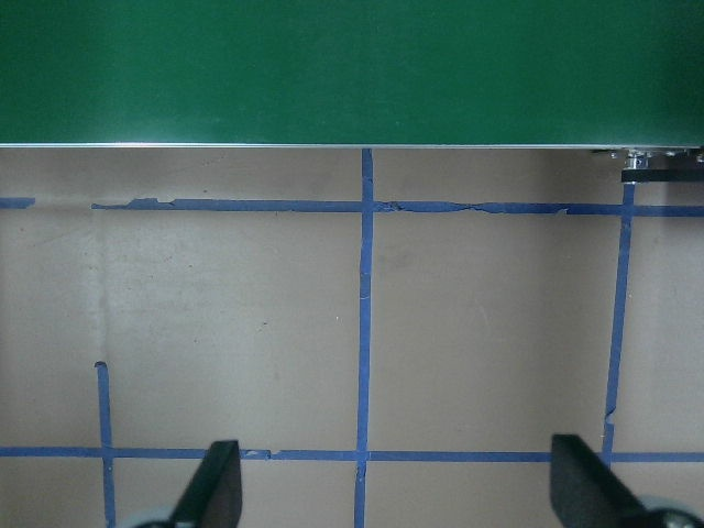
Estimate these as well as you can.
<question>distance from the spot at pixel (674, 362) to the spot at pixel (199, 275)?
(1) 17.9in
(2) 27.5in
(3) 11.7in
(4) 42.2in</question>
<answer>(1) 17.9in</answer>
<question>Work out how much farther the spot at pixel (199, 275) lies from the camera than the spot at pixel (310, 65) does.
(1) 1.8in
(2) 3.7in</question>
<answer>(2) 3.7in</answer>
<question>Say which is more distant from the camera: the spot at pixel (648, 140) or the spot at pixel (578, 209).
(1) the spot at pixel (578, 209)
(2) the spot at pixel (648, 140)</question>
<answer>(1) the spot at pixel (578, 209)</answer>
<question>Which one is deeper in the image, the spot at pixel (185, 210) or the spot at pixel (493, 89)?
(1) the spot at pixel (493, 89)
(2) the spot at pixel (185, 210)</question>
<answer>(2) the spot at pixel (185, 210)</answer>
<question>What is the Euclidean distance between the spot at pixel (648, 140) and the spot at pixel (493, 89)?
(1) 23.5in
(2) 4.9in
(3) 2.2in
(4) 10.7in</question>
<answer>(2) 4.9in</answer>
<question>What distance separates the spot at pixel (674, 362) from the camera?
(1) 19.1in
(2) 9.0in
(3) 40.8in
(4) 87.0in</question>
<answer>(1) 19.1in</answer>
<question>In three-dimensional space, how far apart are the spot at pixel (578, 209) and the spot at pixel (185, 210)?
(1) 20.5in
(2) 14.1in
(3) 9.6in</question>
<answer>(2) 14.1in</answer>
